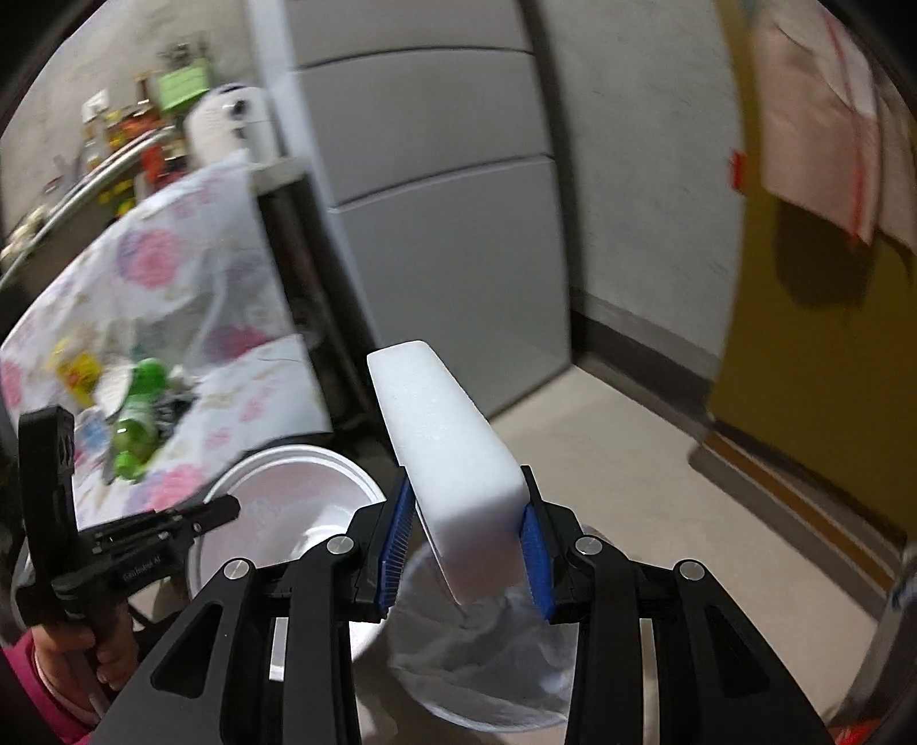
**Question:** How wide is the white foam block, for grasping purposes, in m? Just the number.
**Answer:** 0.033

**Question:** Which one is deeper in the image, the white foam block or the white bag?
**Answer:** white bag

